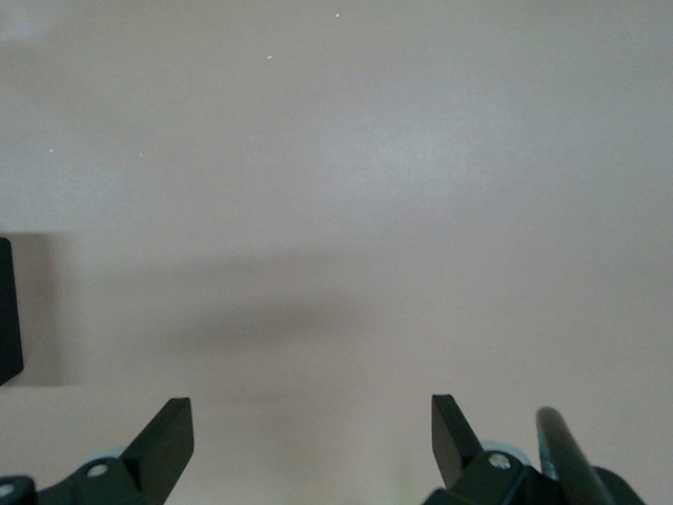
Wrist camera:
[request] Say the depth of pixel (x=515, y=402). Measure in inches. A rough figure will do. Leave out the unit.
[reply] 25
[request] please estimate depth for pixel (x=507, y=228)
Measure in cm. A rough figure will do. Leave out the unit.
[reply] 61
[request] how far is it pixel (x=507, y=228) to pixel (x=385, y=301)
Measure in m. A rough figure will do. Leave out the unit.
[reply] 0.21
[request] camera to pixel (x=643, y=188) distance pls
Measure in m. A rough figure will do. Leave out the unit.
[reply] 0.60
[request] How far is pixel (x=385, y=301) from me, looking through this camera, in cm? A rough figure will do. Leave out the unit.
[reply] 63
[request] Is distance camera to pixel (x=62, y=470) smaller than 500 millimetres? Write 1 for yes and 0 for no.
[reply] 0
